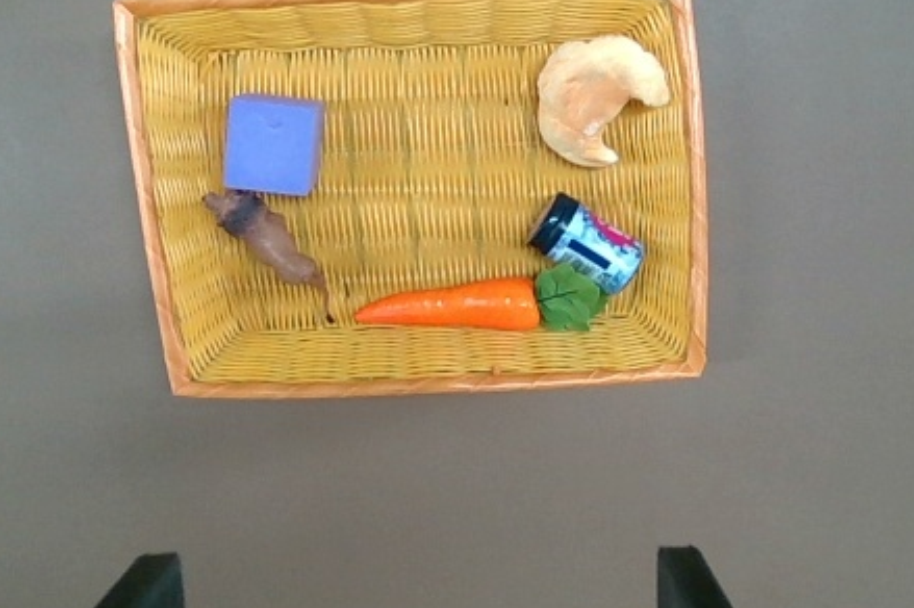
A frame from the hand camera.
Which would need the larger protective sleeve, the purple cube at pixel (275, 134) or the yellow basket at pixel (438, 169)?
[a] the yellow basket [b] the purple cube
a
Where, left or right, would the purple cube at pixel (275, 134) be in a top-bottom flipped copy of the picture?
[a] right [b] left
b
